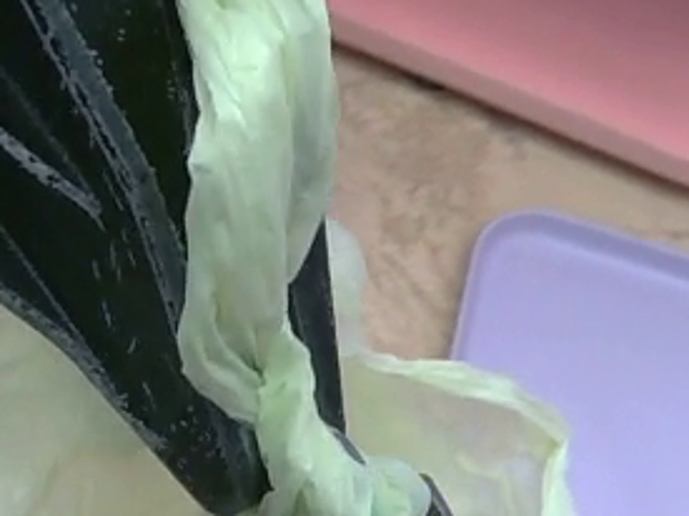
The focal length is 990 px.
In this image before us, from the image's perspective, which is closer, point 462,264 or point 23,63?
point 23,63

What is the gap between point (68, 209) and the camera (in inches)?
4.10

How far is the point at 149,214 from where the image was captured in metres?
0.096

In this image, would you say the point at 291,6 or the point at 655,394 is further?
the point at 655,394

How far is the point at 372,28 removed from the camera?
0.473 m

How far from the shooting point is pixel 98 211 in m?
0.100

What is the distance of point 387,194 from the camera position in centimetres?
45.2

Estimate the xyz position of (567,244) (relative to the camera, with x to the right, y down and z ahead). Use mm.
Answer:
(102, -6, 450)

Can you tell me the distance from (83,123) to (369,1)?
40.5cm

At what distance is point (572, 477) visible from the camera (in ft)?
1.253

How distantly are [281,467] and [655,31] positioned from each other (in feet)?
1.506

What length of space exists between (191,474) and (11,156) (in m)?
0.039

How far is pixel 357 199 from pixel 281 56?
0.361 meters

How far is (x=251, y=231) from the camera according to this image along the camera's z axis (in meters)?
0.089

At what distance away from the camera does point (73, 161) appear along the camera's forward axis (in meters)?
0.099

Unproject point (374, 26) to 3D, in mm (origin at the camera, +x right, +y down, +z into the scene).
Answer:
(15, -106, 474)

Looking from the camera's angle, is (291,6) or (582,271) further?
(582,271)

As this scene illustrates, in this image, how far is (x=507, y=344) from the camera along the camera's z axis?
1.354 feet

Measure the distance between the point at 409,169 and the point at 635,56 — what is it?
13.2cm

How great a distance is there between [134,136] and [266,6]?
0.018 metres

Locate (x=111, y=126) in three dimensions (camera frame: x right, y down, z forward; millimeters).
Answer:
(-21, -12, 92)
